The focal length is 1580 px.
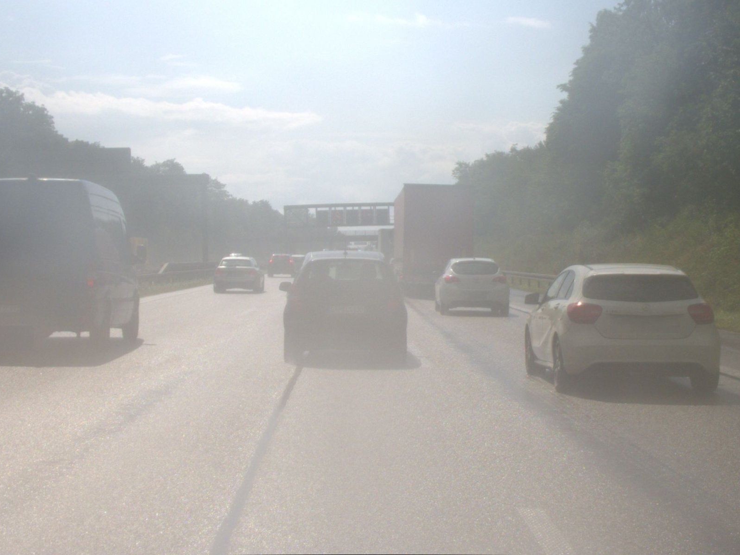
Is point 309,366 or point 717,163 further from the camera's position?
point 717,163

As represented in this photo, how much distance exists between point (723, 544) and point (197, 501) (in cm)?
323

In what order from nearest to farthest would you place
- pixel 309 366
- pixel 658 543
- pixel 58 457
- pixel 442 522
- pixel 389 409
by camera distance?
pixel 658 543, pixel 442 522, pixel 58 457, pixel 389 409, pixel 309 366

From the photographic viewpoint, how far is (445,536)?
8580 mm

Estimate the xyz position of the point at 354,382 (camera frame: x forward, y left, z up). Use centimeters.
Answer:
(1874, 19, -123)

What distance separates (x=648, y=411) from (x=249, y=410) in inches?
159

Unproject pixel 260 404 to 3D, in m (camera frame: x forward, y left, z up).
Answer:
(16.04, 1.11, -1.28)

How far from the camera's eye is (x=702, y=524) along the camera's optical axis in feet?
29.5

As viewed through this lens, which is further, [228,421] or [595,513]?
[228,421]

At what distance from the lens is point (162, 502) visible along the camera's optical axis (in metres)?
9.59

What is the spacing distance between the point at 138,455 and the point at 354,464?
5.60 ft

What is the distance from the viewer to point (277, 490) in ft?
33.1

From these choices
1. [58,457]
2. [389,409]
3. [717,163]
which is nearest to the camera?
[58,457]

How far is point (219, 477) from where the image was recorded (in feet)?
35.2

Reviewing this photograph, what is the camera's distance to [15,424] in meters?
14.2

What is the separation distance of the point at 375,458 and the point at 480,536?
3.47 metres

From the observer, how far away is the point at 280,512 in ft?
30.3

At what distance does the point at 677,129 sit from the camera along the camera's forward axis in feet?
250

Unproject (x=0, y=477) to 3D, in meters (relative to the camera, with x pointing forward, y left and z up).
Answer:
(10.69, 2.50, -1.34)

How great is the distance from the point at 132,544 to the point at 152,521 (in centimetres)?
68

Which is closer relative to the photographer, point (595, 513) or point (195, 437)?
point (595, 513)

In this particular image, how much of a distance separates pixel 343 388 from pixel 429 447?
5.55 metres

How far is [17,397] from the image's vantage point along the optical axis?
16.6m
